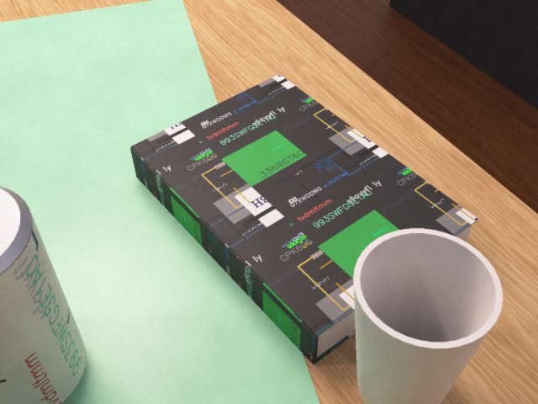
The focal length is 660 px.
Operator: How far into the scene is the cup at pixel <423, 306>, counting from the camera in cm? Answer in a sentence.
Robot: The cup at pixel <423, 306> lies at roughly 35.2cm from the camera.
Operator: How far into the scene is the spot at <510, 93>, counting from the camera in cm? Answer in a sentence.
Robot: The spot at <510, 93> lies at roughly 179.8cm from the camera.
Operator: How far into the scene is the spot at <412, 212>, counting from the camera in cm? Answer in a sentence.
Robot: The spot at <412, 212> lies at roughly 41.5cm from the camera.
